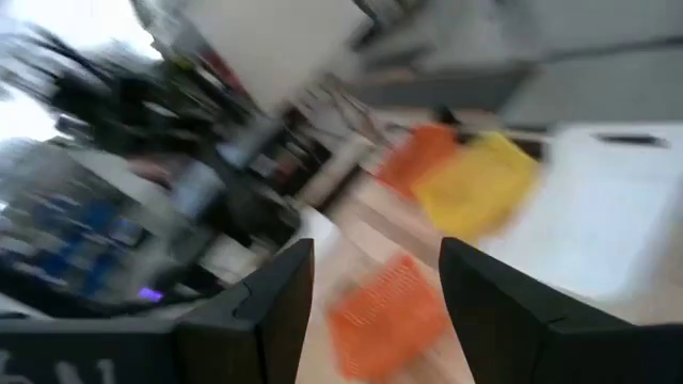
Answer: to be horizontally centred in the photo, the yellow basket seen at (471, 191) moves left.
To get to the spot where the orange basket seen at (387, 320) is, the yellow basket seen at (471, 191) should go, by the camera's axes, 13.0 centimeters to the left, 18.6 centimeters down and 3.0 centimeters back.
